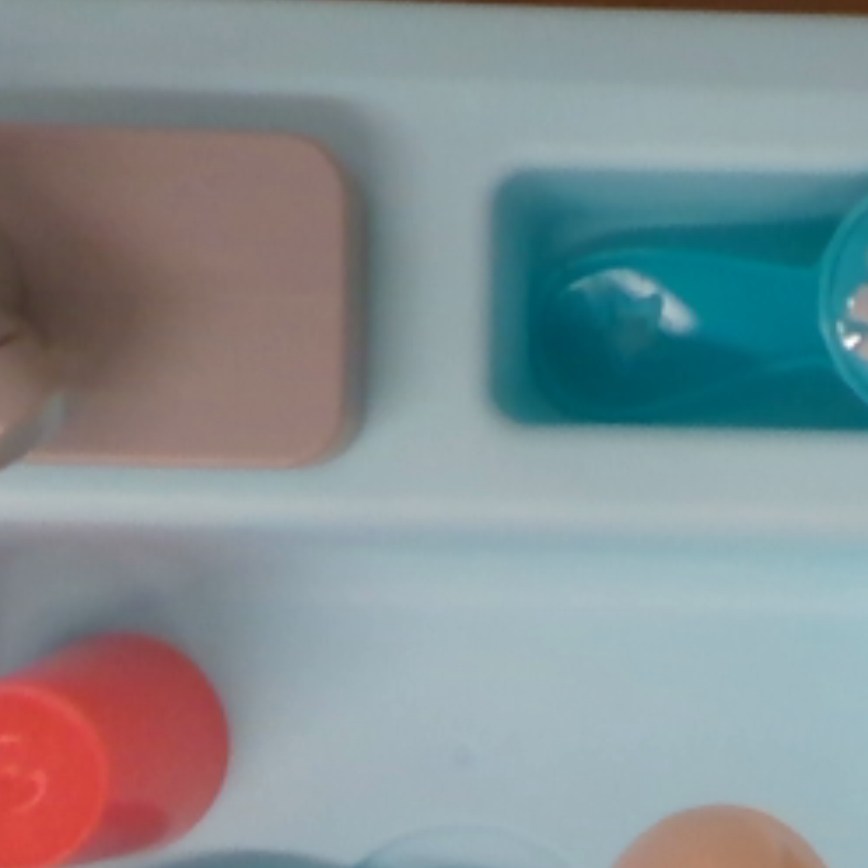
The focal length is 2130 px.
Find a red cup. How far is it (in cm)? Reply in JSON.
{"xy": [78, 757], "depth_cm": 33.6}
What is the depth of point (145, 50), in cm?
32.5
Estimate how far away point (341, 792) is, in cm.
39.0
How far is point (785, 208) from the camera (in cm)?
34.4
